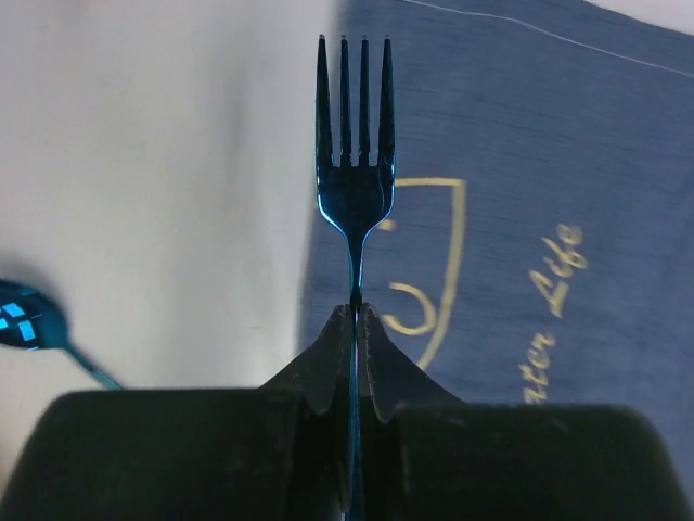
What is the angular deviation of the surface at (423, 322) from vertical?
89°

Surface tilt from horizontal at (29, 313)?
11°

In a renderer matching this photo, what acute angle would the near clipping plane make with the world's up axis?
75°

